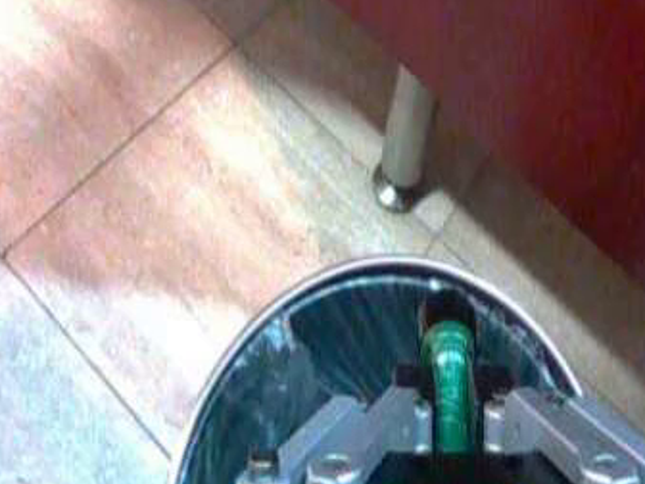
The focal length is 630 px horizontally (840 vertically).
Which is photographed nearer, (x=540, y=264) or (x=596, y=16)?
(x=596, y=16)

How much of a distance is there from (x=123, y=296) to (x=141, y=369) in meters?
0.06

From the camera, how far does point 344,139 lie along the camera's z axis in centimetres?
74.3

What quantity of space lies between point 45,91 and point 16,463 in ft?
1.04

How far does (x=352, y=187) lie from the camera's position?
719mm

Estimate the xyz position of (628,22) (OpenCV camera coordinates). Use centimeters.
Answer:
(18.6, -10.0, 35.3)

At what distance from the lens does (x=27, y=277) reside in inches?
26.29

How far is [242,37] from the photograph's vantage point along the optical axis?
31.43 inches

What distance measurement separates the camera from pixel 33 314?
2.142ft

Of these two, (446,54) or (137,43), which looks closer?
(446,54)

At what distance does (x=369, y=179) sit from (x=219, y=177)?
167 mm

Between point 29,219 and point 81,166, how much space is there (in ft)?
0.21

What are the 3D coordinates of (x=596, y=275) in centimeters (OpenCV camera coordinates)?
(31.0, 3.0, 67.7)

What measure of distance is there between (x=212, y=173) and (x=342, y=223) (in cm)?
15.1

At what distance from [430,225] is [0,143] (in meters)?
0.47

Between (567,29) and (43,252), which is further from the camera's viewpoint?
(43,252)

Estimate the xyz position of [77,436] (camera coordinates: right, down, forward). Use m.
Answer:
(-0.215, 0.129, 0.610)

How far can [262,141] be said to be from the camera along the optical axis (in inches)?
29.11

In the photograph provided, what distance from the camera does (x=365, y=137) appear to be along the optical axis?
2.446 feet

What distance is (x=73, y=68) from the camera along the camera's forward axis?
768 mm

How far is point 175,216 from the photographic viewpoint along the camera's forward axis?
697mm
